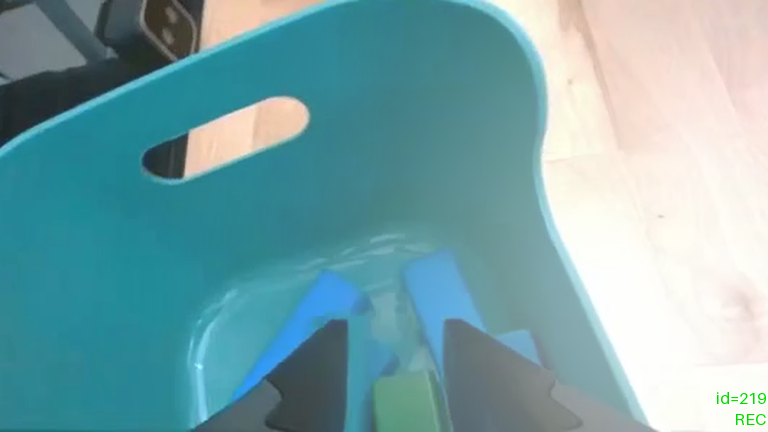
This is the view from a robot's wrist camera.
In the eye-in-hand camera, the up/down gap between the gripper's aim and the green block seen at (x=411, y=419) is 5.8 cm down.
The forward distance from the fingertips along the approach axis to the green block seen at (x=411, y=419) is 3.9 cm.
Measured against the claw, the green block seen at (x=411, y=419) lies right.
